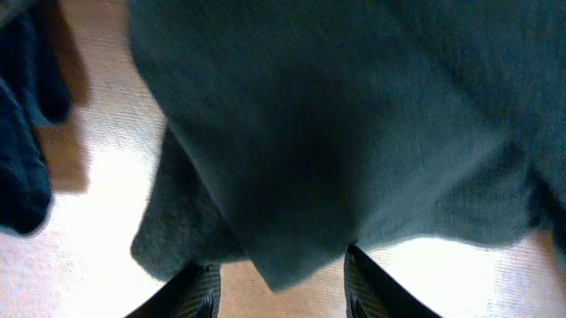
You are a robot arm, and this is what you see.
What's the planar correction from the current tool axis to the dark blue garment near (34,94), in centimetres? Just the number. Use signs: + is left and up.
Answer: [+8.7, +4.9]
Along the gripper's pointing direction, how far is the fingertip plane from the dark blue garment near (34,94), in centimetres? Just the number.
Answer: 2.9
